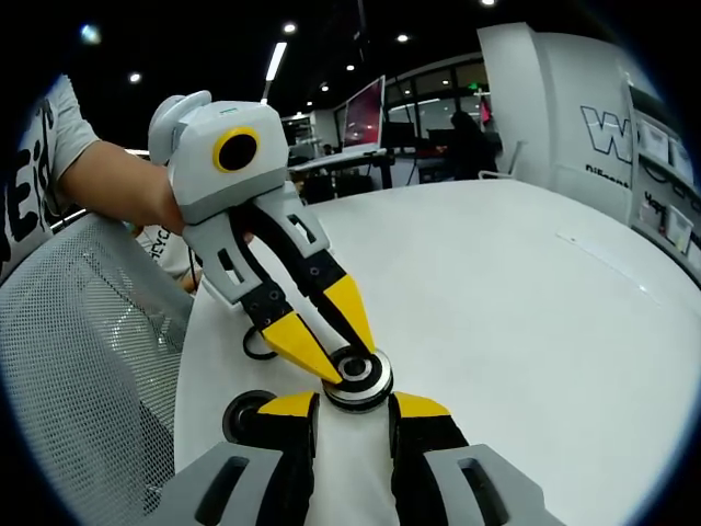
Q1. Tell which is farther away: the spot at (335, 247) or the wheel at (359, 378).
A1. the spot at (335, 247)

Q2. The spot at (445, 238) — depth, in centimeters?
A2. The depth is 31.6 cm.

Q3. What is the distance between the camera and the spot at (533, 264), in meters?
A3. That's 0.231 m.

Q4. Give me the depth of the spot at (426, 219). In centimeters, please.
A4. Close to 39.3 cm.

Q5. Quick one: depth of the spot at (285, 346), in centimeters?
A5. I'd say 11.2 cm.

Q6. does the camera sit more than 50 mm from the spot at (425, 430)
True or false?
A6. True.

